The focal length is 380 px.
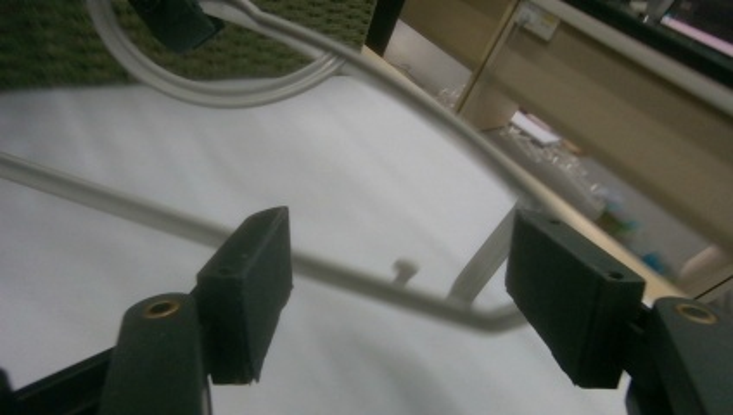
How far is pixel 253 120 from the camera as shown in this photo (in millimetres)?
341

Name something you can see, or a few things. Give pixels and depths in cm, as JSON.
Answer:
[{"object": "thin bar", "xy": [346, 275], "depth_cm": 24.2}]

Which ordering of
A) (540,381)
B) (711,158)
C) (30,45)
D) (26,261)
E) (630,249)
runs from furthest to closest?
(630,249), (711,158), (30,45), (540,381), (26,261)

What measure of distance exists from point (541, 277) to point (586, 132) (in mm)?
1640

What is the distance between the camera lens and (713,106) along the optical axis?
3.870ft

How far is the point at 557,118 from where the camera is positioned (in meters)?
1.532

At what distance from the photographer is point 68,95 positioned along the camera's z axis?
0.938 ft

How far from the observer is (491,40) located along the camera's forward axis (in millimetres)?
1611

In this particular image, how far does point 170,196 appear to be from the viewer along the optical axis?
250 millimetres

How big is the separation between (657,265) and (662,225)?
337 millimetres

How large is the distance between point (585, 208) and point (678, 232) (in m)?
0.502

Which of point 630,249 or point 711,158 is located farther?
point 630,249

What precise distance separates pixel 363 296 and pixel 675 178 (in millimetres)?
1544

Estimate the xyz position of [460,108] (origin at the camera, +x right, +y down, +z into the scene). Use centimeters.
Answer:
(46.4, -48.6, 184.0)

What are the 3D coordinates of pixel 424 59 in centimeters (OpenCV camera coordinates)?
(35.7, -90.2, 229.1)

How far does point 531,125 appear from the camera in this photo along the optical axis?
7.530ft

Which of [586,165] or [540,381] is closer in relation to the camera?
[540,381]

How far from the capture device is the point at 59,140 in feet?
0.829
